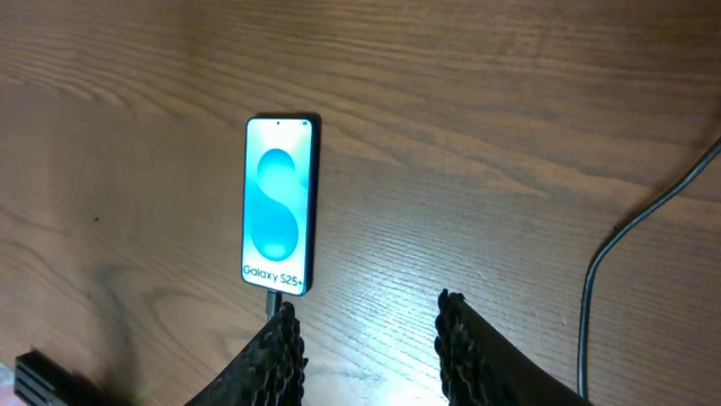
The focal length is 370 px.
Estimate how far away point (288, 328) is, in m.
0.09
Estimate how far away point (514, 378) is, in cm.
5.9
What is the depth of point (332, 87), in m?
0.31
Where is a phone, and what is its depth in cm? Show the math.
Location: (282, 134)
Edges: (275, 290), (283, 114)
Size in pixels = sqrt((283 - 275)^2 + (290 - 114)^2) = 176 px
Actual size ≈ 16.0 cm
Distance from the camera = focal length * actual size / size in pixels = 370 * 16.0 / 176 = 33.6 cm
